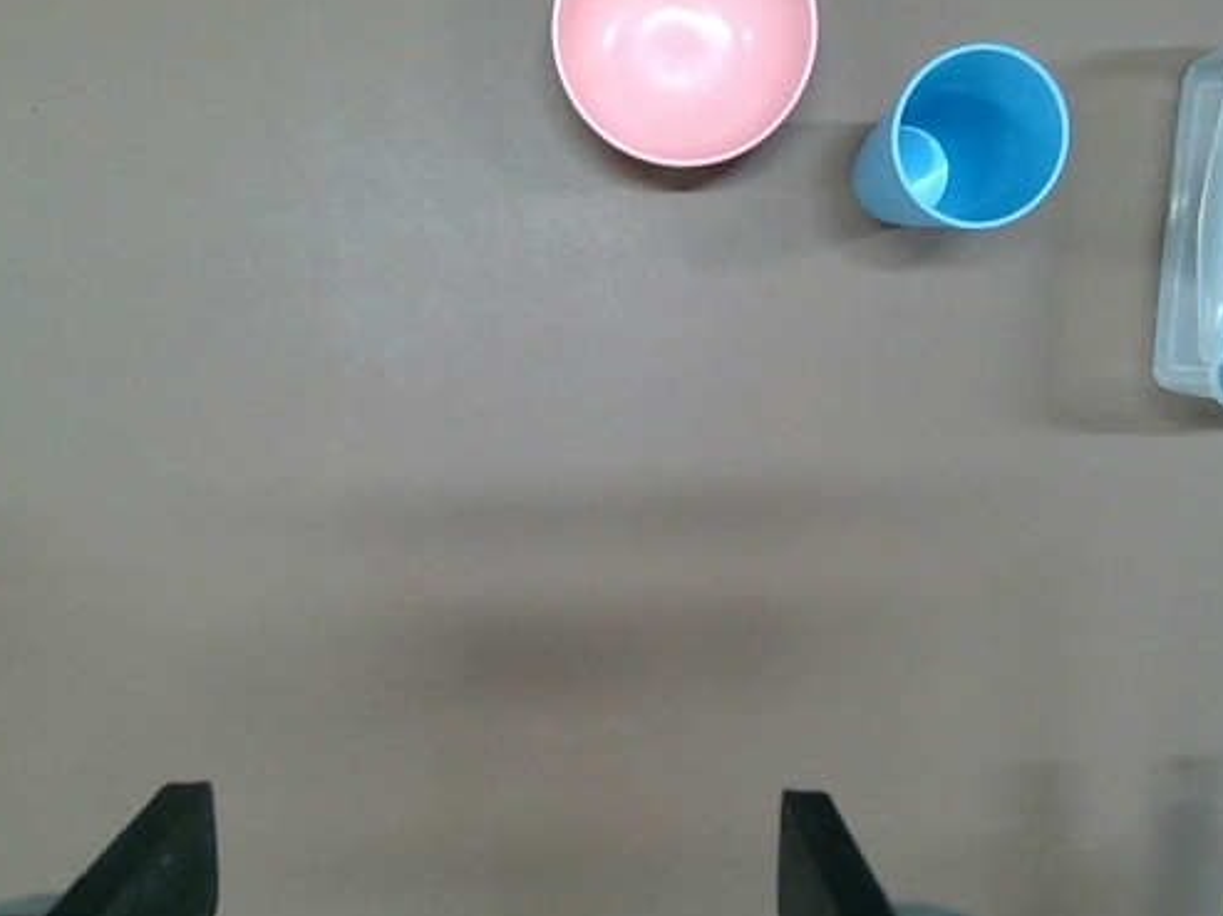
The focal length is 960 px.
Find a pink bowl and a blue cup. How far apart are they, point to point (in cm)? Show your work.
Pink bowl: at (688, 8), depth ≈ 51.9 cm
Blue cup: at (968, 152), depth ≈ 52.0 cm
Gap across the image ≈ 17.1 cm
Depth gap = 52.0 − 51.9 = 0.1 cm
Total distance = √(gap across the image² + depth gap²) = √(17.1² + 0.1²) = 17.1 cm
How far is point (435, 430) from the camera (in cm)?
56.2
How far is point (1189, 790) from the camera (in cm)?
59.4
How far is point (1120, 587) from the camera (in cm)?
57.8
